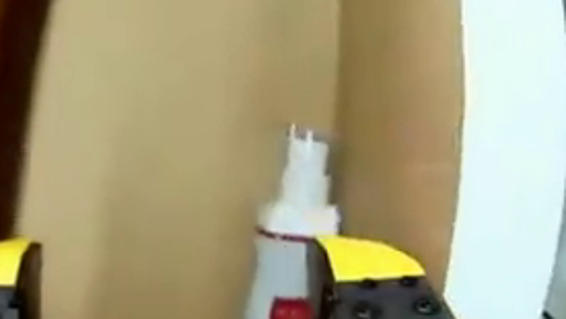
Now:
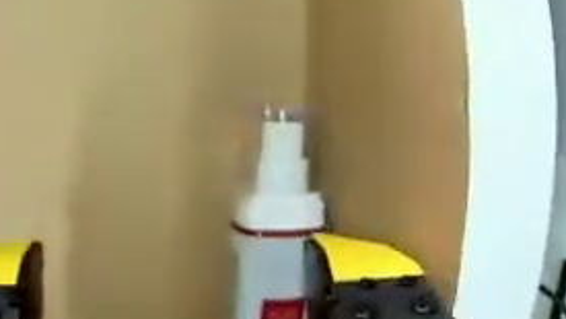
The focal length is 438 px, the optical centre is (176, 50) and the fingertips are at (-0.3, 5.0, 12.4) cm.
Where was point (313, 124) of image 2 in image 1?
[338, 146]
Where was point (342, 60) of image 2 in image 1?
[364, 88]
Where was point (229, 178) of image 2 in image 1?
[256, 186]
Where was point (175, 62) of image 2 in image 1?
[217, 82]
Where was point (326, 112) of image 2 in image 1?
[349, 135]
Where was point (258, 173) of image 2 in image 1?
[282, 184]
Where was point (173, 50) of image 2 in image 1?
[216, 71]
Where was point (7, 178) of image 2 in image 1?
[58, 177]
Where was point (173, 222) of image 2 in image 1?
[203, 224]
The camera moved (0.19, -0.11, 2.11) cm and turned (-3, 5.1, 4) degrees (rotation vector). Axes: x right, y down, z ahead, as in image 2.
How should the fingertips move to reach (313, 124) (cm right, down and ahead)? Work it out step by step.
Same point in image 1: (338, 146)
Lens distortion: too large to triangulate
Estimated depth ≈ 15.0 cm
Right of the camera ≈ 4.9 cm
Down from the camera ≈ 2.7 cm
From the fingertips = (right, down, depth) − fingertips = (4.9, 2.7, 15.0) − (-0.3, 5.0, 12.4) = (5.2, -2.3, 2.6) cm
Between the fingers? no
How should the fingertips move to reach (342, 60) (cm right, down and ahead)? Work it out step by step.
Same point in image 1: (364, 88)
Lens distortion: too large to triangulate
Estimated depth ≈ 13.0 cm
Right of the camera ≈ 5.2 cm
Down from the camera ≈ 0.3 cm
From the fingertips = (right, down, depth) − fingertips = (5.2, 0.3, 13.0) − (-0.3, 5.0, 12.4) = (5.5, -4.7, 0.6) cm
Between the fingers? no
